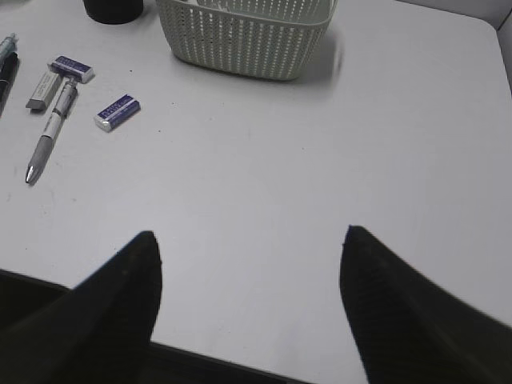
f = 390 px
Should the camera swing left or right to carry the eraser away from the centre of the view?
right
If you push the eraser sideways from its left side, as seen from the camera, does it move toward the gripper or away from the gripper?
toward the gripper
